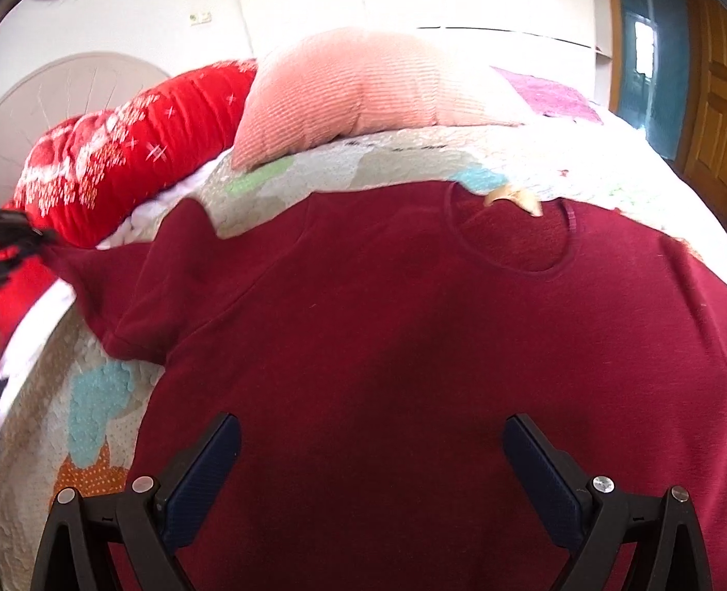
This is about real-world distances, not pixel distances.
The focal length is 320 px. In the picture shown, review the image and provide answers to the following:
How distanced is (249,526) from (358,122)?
16.86 inches

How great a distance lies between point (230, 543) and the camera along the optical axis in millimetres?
88

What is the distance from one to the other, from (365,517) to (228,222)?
285 mm

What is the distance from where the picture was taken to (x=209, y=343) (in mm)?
157

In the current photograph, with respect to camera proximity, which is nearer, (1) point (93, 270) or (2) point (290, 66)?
(1) point (93, 270)

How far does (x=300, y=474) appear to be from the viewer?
4.16 inches

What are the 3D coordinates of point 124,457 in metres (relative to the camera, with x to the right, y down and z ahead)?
(-0.137, 0.087, 0.126)

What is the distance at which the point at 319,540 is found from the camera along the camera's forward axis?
8.8 cm

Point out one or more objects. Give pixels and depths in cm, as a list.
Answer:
- pink pillow [365, 90]: 34.0 cm
- dark red shirt [417, 363]: 13.4 cm

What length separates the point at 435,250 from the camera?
0.615ft

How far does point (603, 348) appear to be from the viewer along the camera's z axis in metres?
0.122

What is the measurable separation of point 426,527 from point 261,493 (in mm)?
64

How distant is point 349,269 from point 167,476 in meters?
0.144

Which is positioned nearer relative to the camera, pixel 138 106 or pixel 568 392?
pixel 568 392

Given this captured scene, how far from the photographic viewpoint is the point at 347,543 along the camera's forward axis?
0.087 m

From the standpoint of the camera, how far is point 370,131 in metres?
0.394

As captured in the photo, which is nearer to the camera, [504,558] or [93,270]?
[504,558]

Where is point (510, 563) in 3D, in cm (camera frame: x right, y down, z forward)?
(5.0, 8.9, 7.1)
